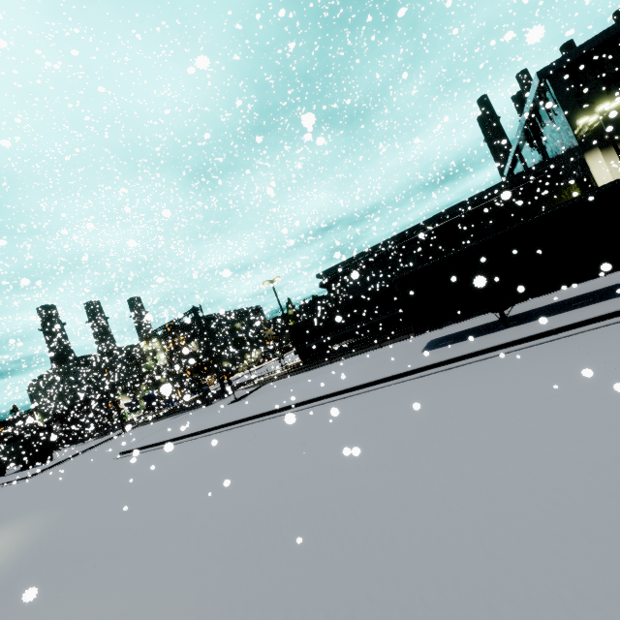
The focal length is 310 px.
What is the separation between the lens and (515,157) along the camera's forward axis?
4397 cm

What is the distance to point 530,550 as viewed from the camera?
10.8 feet

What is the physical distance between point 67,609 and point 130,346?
243 feet

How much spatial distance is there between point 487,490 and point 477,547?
1.06 m

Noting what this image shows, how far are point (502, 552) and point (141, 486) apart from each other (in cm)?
1224

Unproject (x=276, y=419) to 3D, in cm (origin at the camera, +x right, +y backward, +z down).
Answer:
(-146, -1355, 481)

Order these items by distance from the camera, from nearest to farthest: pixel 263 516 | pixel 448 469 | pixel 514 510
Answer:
pixel 514 510 → pixel 448 469 → pixel 263 516

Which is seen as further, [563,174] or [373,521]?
[563,174]

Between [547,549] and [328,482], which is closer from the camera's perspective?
[547,549]

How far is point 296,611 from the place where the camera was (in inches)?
145

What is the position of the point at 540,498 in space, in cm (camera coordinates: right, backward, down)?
(291, -392, 238)

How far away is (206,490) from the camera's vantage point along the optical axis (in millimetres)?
8609

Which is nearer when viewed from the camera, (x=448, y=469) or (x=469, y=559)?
(x=469, y=559)

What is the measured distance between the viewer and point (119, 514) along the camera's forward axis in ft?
31.0

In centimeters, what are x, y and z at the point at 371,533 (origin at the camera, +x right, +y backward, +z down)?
(89, -448, 323)

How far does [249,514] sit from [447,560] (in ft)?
13.8

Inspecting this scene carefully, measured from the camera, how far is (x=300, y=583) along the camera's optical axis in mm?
4078

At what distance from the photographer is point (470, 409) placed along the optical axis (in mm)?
7195

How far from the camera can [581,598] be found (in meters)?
2.70

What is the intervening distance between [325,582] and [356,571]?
423mm

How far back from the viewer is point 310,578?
4.10m

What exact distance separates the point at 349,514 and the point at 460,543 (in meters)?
1.89

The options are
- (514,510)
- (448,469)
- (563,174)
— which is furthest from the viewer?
(563,174)
